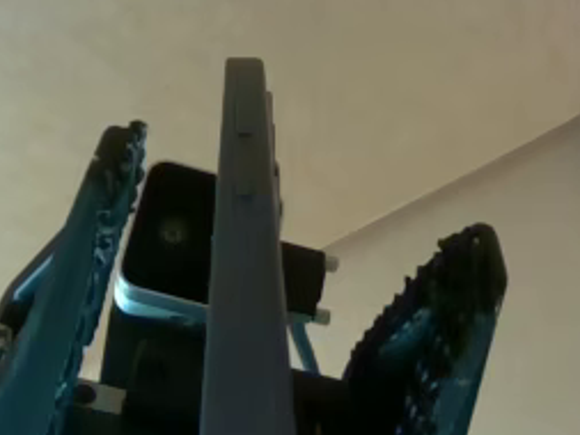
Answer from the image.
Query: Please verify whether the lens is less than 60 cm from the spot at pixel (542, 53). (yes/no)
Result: no
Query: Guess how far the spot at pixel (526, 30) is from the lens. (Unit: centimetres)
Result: 70.2
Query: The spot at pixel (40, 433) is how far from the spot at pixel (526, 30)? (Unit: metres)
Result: 0.672
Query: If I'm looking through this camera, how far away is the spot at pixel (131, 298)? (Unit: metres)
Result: 0.198
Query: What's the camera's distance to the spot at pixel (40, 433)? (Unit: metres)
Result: 0.116
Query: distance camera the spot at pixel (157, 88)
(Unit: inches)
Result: 21.8
